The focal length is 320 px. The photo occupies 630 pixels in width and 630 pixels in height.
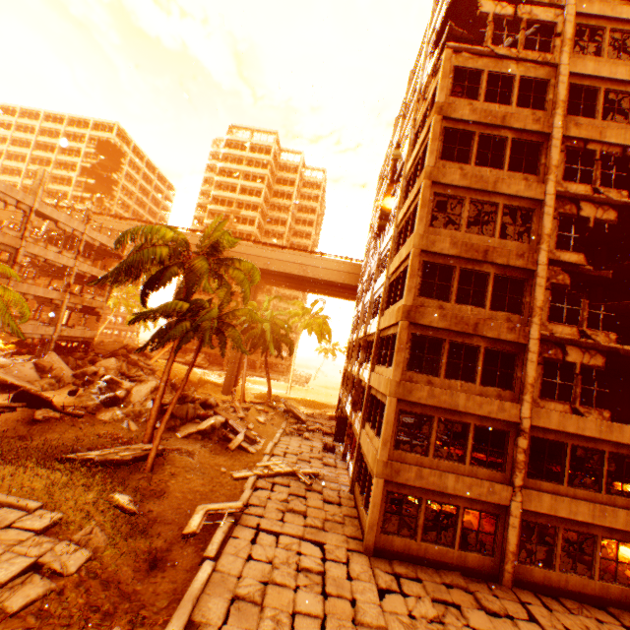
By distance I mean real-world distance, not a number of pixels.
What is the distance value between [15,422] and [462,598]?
71.3ft

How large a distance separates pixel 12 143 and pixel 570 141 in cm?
8857

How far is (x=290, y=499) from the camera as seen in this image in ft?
47.4

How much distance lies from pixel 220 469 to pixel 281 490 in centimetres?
352

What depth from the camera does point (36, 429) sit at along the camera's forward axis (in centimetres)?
1634

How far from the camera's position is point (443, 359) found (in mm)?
12367

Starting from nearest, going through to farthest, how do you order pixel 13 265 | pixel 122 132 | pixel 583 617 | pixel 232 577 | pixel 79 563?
1. pixel 79 563
2. pixel 232 577
3. pixel 583 617
4. pixel 13 265
5. pixel 122 132

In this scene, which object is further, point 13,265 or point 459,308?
point 13,265

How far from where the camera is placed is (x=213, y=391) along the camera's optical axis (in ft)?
144

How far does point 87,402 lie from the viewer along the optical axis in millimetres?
21094

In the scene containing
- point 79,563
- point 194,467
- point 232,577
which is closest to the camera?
point 79,563

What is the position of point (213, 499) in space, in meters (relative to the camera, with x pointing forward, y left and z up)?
(13.27, 4.29, -7.78)

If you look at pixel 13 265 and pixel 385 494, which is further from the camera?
pixel 13 265

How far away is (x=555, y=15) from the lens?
14.0 m

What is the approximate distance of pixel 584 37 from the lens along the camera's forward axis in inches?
595

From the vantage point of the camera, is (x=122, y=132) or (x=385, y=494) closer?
(x=385, y=494)

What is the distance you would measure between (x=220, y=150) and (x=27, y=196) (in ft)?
174

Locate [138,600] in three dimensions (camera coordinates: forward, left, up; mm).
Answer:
(7797, 4374, -7078)

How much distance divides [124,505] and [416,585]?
33.1 feet

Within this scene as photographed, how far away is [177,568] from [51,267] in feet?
113

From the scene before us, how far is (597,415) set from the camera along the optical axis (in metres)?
11.9

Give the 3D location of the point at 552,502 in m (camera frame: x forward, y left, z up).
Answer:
(11.53, -8.70, -6.86)

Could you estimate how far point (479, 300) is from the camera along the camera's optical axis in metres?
19.8
